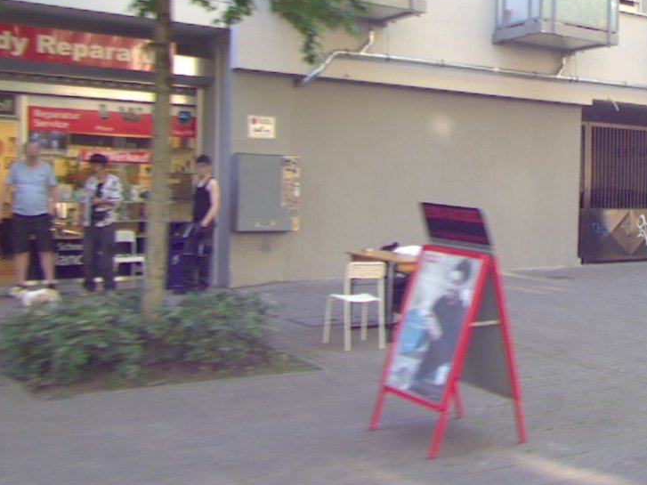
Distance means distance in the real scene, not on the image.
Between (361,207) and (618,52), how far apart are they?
19.6ft

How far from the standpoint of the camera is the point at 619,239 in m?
16.4

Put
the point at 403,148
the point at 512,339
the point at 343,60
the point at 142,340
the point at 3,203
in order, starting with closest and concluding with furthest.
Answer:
the point at 142,340 < the point at 512,339 < the point at 3,203 < the point at 343,60 < the point at 403,148

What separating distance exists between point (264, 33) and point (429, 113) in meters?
3.05

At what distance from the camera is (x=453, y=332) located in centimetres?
887

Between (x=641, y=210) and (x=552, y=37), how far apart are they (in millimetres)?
4122

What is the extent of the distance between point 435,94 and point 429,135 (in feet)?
2.08

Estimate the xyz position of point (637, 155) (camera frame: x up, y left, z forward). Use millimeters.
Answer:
(2132, -8066, 21736)

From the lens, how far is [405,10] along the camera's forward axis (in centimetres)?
1243

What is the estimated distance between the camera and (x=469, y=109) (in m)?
14.3

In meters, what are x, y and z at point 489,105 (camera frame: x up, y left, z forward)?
(2.21, -2.78, 14.47)

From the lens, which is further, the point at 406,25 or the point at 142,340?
the point at 406,25

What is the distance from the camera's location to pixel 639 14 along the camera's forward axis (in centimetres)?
1570

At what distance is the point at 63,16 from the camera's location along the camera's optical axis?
40.2 feet

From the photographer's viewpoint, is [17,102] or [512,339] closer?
[512,339]

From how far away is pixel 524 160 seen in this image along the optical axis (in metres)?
14.9

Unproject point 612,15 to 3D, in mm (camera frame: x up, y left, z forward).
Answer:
(3559, -4705, 13755)

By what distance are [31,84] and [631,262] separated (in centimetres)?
1045

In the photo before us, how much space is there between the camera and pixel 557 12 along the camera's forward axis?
1321 cm

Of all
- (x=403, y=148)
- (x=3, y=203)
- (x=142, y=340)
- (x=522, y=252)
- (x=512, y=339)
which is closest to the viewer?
(x=142, y=340)

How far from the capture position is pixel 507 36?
46.4 feet

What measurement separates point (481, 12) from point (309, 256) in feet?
15.6
